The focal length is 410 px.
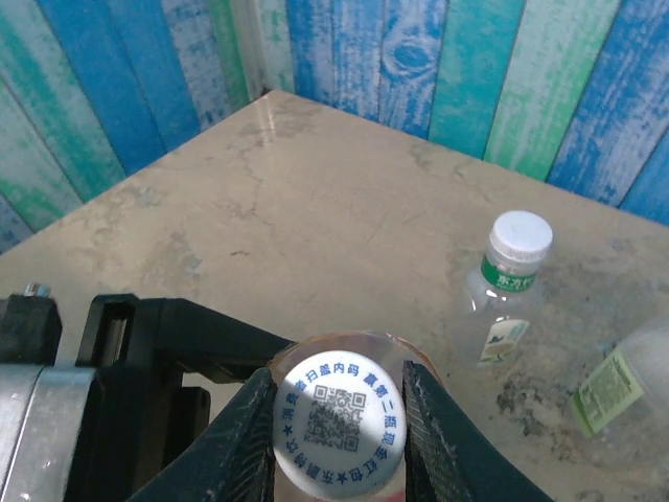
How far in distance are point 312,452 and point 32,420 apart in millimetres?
51

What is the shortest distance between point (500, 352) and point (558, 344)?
0.282 feet

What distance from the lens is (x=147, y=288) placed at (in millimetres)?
475

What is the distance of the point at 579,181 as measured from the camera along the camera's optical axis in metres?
0.545

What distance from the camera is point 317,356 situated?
87 millimetres

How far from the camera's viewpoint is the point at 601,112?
48.2 centimetres

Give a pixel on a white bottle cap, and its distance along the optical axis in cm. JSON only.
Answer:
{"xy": [340, 424], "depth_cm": 8.1}

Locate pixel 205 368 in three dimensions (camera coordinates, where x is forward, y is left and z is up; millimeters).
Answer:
(158, 50, -46)

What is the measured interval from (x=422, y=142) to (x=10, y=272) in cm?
58.9

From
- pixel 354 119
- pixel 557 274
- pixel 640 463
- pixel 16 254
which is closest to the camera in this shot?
pixel 640 463

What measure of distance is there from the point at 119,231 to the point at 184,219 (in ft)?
0.282

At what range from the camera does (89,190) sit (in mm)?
649

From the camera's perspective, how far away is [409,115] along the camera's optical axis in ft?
2.156

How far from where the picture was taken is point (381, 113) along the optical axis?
68.9 cm

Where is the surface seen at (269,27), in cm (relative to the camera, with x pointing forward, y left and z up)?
(73.0, 11.7, 39.6)

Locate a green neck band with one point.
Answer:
(505, 282)

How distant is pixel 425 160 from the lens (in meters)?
0.605

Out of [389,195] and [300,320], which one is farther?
[389,195]

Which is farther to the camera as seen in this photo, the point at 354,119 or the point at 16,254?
the point at 354,119
